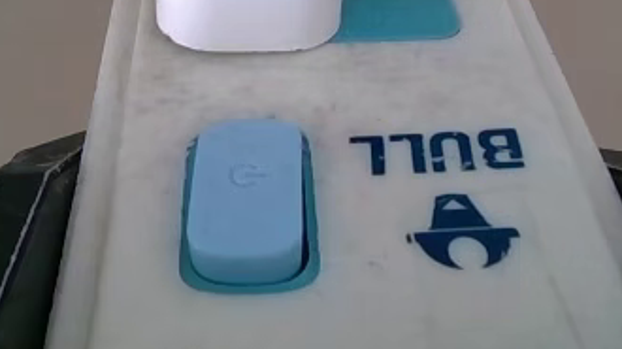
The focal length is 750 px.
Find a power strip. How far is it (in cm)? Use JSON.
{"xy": [423, 342], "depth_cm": 6.4}
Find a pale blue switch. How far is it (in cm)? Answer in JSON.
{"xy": [244, 212], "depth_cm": 6.9}
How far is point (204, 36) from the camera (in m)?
0.086
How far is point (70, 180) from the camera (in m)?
0.080
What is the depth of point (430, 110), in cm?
8.2
